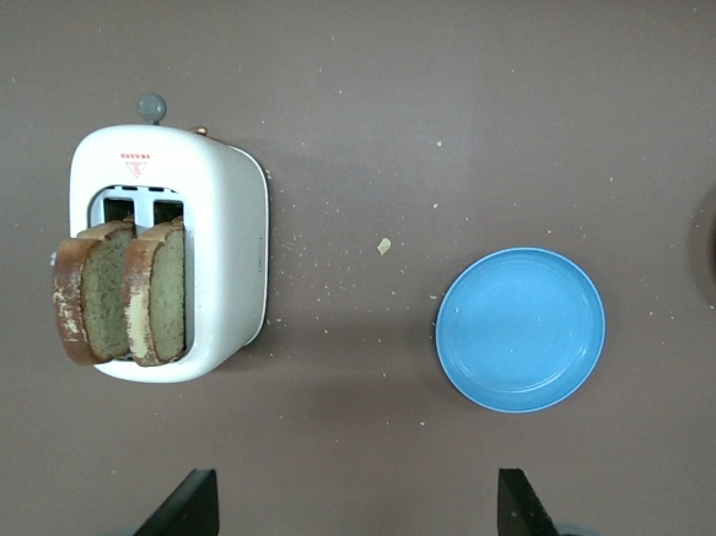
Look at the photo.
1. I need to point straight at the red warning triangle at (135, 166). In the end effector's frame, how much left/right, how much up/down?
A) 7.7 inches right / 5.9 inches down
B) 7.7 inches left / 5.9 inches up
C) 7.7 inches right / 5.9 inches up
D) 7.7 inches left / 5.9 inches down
B
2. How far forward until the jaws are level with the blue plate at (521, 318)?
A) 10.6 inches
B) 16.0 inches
B
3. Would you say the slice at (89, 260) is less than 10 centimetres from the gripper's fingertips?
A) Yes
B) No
B
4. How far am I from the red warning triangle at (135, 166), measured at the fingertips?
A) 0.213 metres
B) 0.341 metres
B
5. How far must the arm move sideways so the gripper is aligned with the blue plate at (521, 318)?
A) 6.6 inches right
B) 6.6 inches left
A
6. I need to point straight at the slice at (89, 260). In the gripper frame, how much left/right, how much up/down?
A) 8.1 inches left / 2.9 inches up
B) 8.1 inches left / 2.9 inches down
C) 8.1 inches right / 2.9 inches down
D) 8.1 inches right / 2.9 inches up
A
